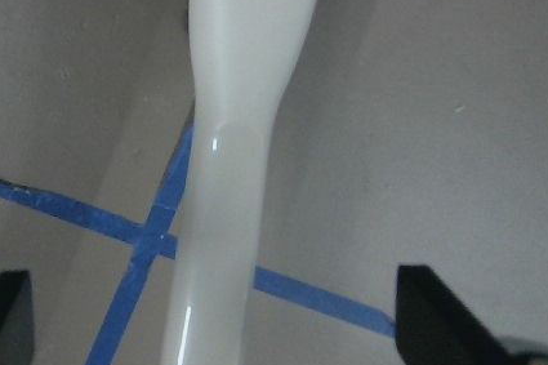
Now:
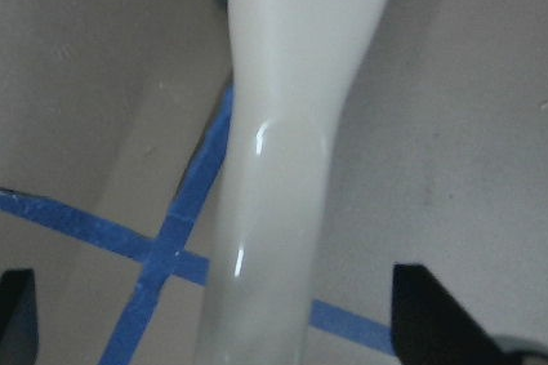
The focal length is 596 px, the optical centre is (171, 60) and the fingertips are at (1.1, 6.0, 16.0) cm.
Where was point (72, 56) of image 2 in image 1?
[73, 76]
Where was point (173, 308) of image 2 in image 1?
[159, 284]
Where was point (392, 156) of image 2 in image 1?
[336, 153]
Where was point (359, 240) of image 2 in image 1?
[312, 223]
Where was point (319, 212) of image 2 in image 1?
[261, 202]
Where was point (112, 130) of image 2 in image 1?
[107, 136]
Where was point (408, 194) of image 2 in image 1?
[350, 183]
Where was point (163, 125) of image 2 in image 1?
[147, 131]
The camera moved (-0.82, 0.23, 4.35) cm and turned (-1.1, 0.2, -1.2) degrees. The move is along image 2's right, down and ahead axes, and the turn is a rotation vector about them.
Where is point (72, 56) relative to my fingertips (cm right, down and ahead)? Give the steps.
In image 1: (73, 76)
Lens distortion: small
Corrected for the turn = (73, 76) rotated by (1.1, -0.2, 1.2) degrees = (71, 62)
Parallax in y = 62 − 56 = 6 px, too small to triangulate
Estimated depth ≈ 18.3 cm
Right of the camera = (x − centre x) × depth ÷ focal length = (72 − 171) × 18.3 ÷ 596 = -3.0 cm
Down from the camera = (y − centre y) × depth ÷ focal length = (56 − 60) × 18.3 ÷ 596 = -0.1 cm
From the fingertips = (right, down, depth) − fingertips = (-3.0, -0.1, 18.3) − (1.1, 6.0, 16.0) = (-4.1, -6.1, 2.3) cm
Between the fingers? no
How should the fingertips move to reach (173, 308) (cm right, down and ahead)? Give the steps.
In image 1: (159, 284)
Lens distortion: small
Corrected for the turn = (159, 284) rotated by (1.1, -0.2, 1.2) degrees = (152, 271)
Parallax in y = 271 − 308 = -37 px
Pixels from centre = 271 − 60 = 211 px
Depth = (focal length × move down − pixels from centre × move ahead) ÷ parallax = (596 × 0.23 − 211 × 4.35) ÷ (-37) = (137.08 − 917.85) ÷ (-37) = -780.77 ÷ (-37) = 21.1 cm
Right of the camera = (x − centre x) × depth ÷ focal length = (173 − 171) × 21.1 ÷ 596 = 0.1 cm
Down from the camera = (y − centre y) × depth ÷ focal length = (308 − 60) × 21.1 ÷ 596 = 8.8 cm
From the fingertips = (right, down, depth) − fingertips = (0.1, 8.8, 21.1) − (1.1, 6.0, 16.0) = (-1.0, 2.8, 5.1) cm
Between the fingers? no
